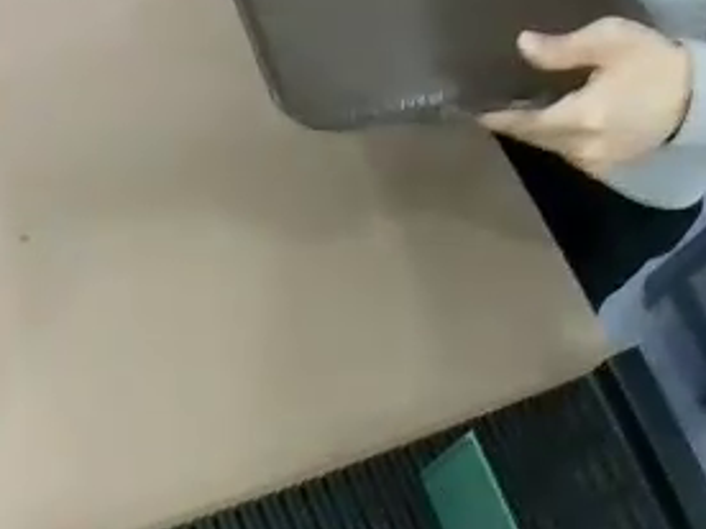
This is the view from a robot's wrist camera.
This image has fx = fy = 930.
What's the spatial distance between pixel <438, 282> and pixel <456, 346>?
A) 5.5 cm
B) 21.1 cm
C) 10.8 cm
D) 41.0 cm
Answer:
A
distance from camera to pixel <604, 159>?
A) 86.6 cm
B) 54.6 cm
Answer:
B
distance from pixel <630, 484> to pixel <679, 95>?
A) 61.3 cm
B) 13.0 cm
C) 28.2 cm
D) 133.2 cm
Answer:
C
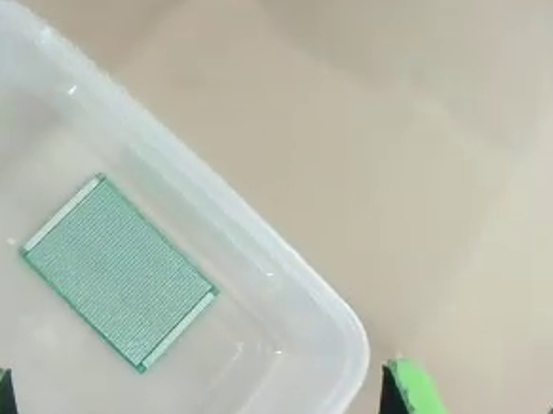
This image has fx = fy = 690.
What's the spatial distance between pixel <276, 154> and pixel <35, 373>?
A) 47.5 cm
B) 23.2 cm
Answer:
B
distance from camera to pixel <375, 149>?
A) 35.0 cm
B) 78.8 cm
C) 23.4 cm
D) 52.5 cm
Answer:
D
distance from pixel <299, 12> to pixel <73, 397>?
A) 158.4 cm
B) 56.1 cm
C) 33.4 cm
D) 94.3 cm
Answer:
C
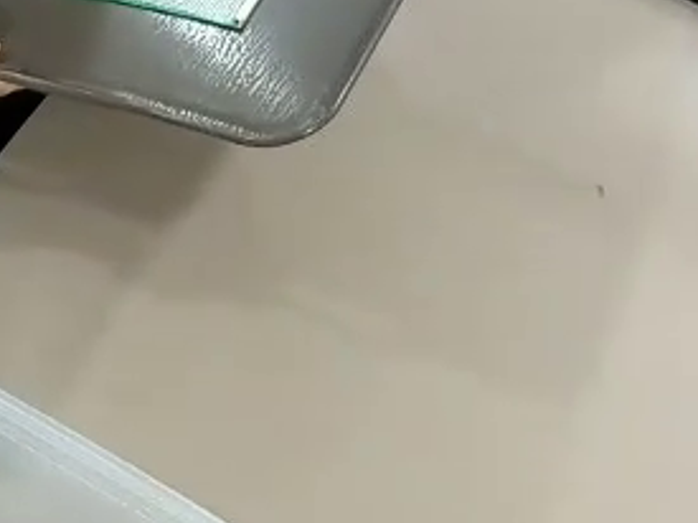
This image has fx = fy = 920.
What's the spatial distance between pixel <585, 209> and pixel <250, 237>?
A) 17.4 cm
B) 24.5 cm
C) 34.5 cm
Answer:
B
distance from camera to pixel <34, 257>?
A) 59.6 cm
B) 84.6 cm
Answer:
A
distance from pixel <34, 257> to pixel <620, 105>?
A) 24.1 cm
B) 46.7 cm
Answer:
B
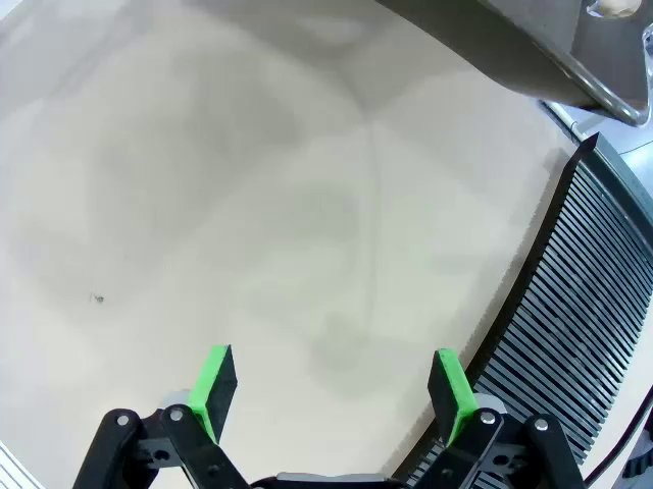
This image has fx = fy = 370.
What's the spatial distance between pixel <348, 183> and pixel <448, 185>?
A) 16.6 cm
B) 8.8 cm
Answer:
B
distance from camera to pixel <524, 358>?
A) 26.2 cm
B) 14.2 cm
Answer:
A
distance from pixel <199, 144> to pixel <48, 366>?
A) 22.2 cm
B) 14.4 cm
Answer:
A
